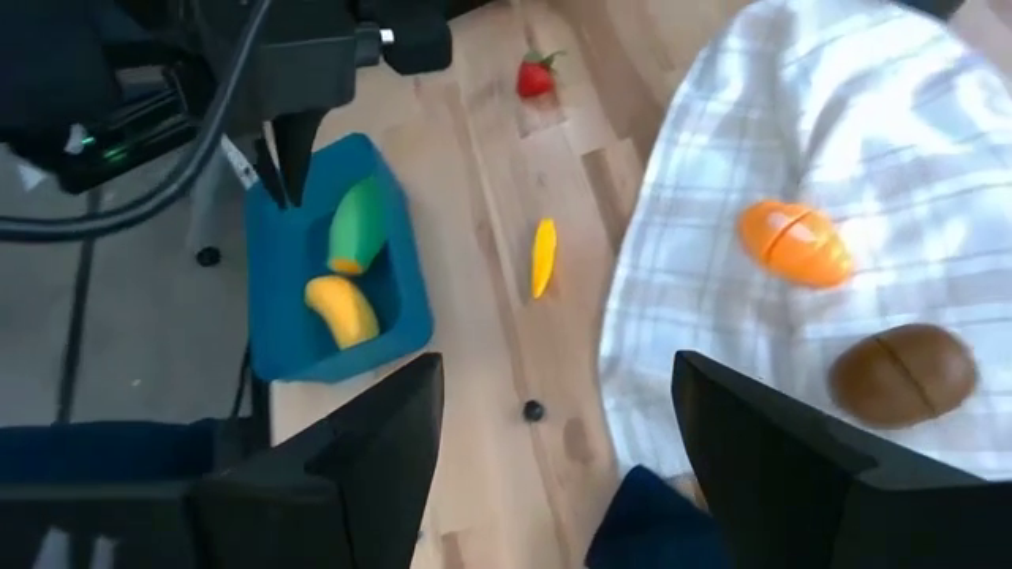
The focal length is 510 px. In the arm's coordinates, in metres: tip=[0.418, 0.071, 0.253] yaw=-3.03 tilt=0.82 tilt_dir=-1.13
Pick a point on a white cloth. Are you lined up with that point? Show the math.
White cloth: pixel (775, 143)
Going straight down, the gripper lands at: (661, 462)
Error right in the image ≈ 0.106 m
Error up in the image ≈ 0.221 m
Image right, in the arm's axes = (cos(yaw), sin(yaw)) = (cos(-3.03), sin(-3.03)) = (-0.994, -0.111)
Image up, in the arm's axes = (-sin(yaw), cos(yaw)) = (0.111, -0.994)
Move = error right * image right + error up * image up = 0.106 * (-0.994, -0.111) + 0.221 * (0.111, -0.994) = (-0.081, -0.231) m
New position = tip + move = (0.418, 0.071) + (-0.081, -0.231) = (0.337, -0.160) m
Distance to move = sqrt((-0.081)^2 + (-0.231)^2) = 0.245 m
Lined up (within 0.02 m)? 0.245 >= 0.02, so no
